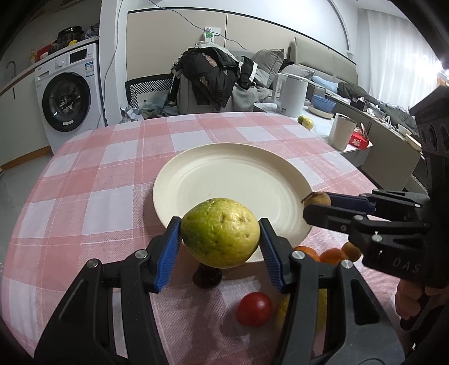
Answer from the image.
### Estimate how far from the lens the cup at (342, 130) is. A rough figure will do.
Roughly 57 centimeters.

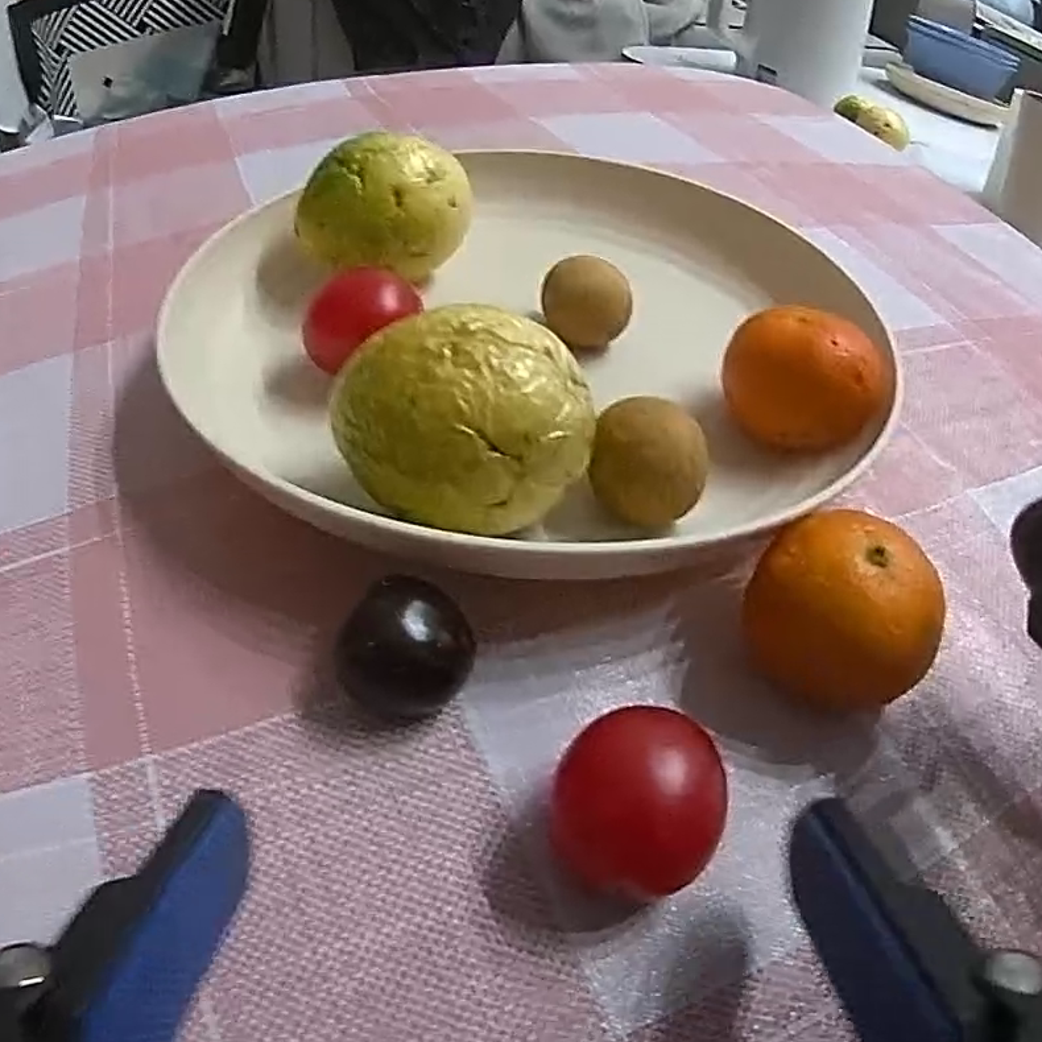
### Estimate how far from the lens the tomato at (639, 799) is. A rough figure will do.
Roughly 11 centimeters.

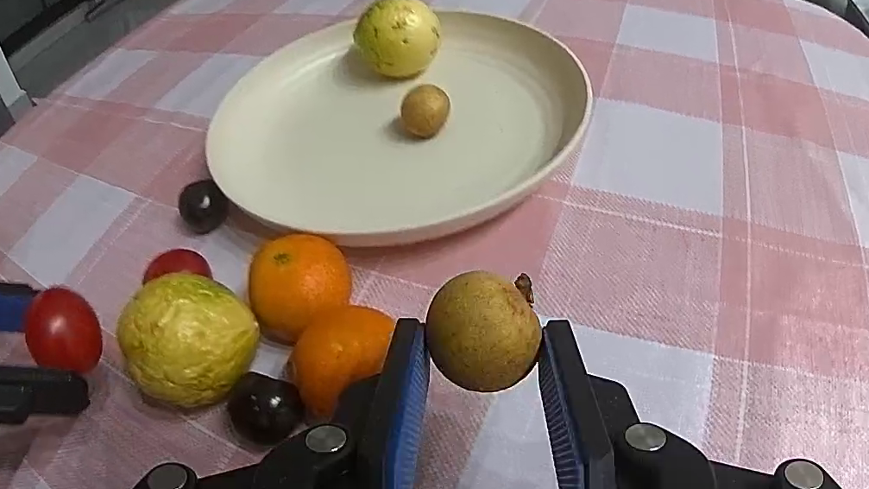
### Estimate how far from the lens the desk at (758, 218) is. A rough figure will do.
Roughly 21 centimeters.

